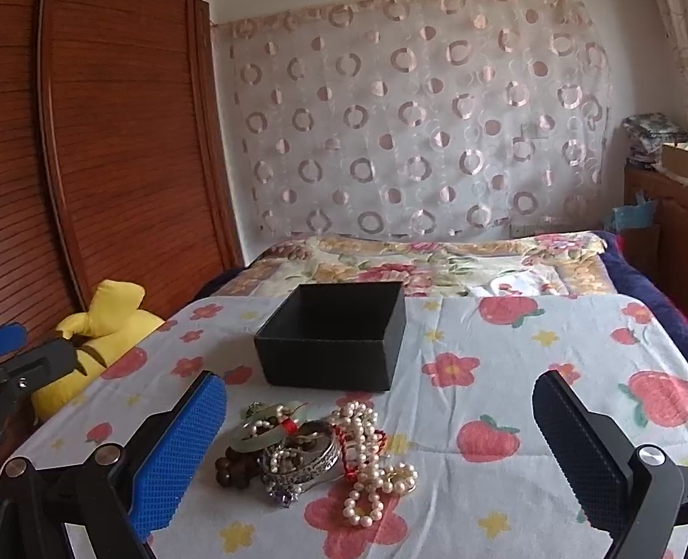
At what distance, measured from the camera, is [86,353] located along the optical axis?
2.173ft

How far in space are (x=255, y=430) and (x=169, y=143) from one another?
3.918 feet

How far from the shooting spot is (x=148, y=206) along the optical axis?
1084 millimetres

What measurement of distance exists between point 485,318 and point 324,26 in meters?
2.146

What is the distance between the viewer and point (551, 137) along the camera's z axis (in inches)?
70.29

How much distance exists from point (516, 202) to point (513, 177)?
0.497ft

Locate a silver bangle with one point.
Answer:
[307, 461]

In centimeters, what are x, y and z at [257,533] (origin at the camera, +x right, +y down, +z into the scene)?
(-6.4, 17.3, 21.2)

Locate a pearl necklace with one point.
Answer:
(365, 461)

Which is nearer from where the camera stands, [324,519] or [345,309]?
[324,519]

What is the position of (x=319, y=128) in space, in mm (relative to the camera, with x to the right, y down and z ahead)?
(-158, -903, 2140)

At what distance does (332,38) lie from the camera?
1902mm

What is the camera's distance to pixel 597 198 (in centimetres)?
182.1

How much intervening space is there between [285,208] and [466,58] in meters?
1.441

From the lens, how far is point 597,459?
0.202ft

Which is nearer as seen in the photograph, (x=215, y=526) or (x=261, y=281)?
(x=215, y=526)

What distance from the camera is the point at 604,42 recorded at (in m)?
1.464

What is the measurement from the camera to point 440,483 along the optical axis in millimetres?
232

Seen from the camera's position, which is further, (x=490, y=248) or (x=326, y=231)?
(x=326, y=231)
